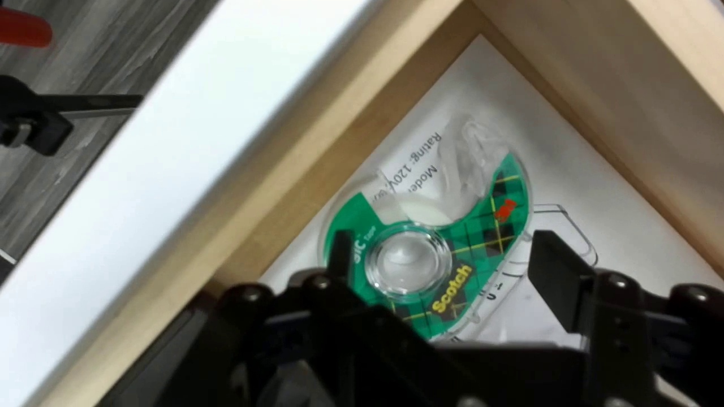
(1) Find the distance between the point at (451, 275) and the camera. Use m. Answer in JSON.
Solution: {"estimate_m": 0.182}
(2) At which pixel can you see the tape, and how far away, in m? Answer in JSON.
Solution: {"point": [433, 248], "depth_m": 0.181}
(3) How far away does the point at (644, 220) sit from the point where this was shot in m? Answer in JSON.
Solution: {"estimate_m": 0.188}
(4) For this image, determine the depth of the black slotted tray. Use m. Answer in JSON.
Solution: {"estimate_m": null}
